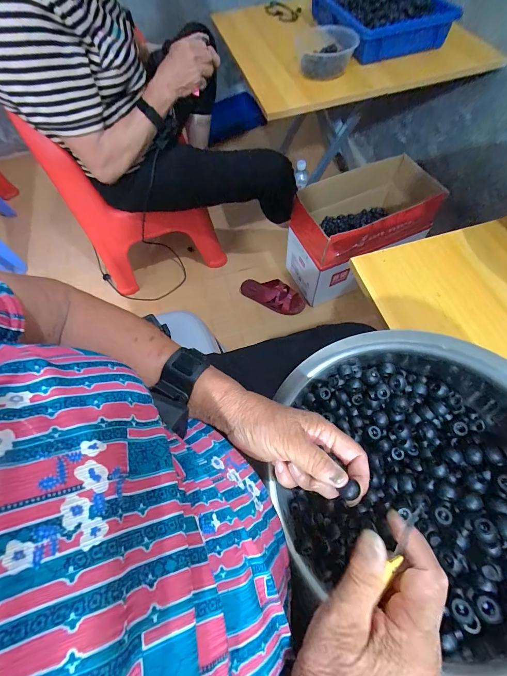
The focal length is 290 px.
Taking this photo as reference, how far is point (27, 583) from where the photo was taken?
116 millimetres

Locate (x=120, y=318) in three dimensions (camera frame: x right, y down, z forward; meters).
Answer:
(-0.133, -0.020, 0.288)

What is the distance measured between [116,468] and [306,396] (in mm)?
246

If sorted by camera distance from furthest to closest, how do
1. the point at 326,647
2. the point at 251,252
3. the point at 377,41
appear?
the point at 251,252
the point at 377,41
the point at 326,647

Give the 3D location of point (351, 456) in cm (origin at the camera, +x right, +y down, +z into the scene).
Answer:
(8.8, 10.7, 26.0)

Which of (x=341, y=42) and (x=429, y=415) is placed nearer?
(x=429, y=415)

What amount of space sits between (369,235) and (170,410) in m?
0.744

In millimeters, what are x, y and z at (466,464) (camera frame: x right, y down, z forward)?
(207, 123, 281)

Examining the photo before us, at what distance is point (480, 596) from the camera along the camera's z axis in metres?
0.233

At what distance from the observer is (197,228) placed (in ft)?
2.971

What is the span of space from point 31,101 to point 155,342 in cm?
57.8

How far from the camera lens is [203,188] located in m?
0.763

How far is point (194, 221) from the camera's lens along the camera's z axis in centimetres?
87.1

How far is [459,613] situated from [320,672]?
13.4 centimetres

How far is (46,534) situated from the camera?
0.414 feet

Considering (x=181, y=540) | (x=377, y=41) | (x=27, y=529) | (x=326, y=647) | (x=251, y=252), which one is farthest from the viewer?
(x=251, y=252)

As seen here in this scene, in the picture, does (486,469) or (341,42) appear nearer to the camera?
(486,469)

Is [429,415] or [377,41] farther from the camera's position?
[377,41]

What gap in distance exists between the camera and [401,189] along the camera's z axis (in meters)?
0.927

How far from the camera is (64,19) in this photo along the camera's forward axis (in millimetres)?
467

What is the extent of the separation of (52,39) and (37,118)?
0.131 m

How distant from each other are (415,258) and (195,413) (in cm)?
39.7

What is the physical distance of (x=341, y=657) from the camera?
179mm
